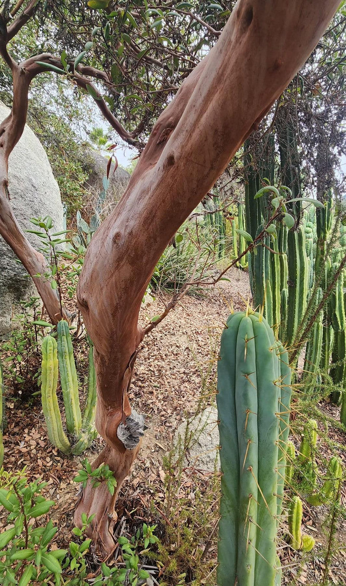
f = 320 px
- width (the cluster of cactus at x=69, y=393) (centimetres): 27
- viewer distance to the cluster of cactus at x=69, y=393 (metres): 1.65
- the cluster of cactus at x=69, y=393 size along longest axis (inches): 27
